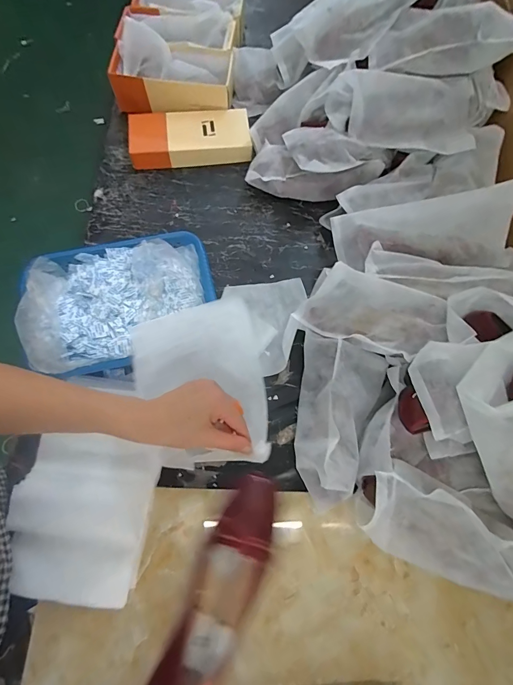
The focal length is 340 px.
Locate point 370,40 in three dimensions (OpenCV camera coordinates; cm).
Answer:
(23.1, -61.2, 69.0)

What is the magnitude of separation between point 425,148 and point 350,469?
67.6 cm

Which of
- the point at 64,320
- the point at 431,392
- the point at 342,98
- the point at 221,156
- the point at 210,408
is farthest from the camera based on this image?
the point at 221,156

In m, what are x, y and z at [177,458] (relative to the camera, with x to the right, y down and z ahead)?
(-0.134, 0.198, 0.580)

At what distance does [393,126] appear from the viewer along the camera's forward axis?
692 mm

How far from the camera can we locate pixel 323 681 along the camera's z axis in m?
0.489

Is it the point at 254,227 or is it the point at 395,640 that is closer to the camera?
the point at 395,640

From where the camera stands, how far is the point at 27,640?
0.500 meters

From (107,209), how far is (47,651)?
31.17 inches

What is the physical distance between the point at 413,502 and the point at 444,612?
0.591 feet

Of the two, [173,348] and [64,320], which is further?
[64,320]

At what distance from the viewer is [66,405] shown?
0.339m

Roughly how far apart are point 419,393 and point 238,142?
0.668 meters

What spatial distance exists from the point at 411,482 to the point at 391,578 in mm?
173

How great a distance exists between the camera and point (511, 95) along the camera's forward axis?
27.75 inches

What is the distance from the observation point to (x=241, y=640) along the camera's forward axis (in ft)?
1.598

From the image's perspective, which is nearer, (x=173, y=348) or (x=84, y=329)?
(x=173, y=348)

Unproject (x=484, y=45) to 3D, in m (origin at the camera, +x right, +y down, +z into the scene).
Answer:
(0.435, -0.565, 0.650)

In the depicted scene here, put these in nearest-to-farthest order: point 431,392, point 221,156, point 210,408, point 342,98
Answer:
1. point 210,408
2. point 431,392
3. point 342,98
4. point 221,156

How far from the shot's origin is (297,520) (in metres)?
0.553

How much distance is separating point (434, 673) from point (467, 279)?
0.582m

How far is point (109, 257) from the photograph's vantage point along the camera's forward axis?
634 millimetres

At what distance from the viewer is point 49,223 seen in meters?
2.308
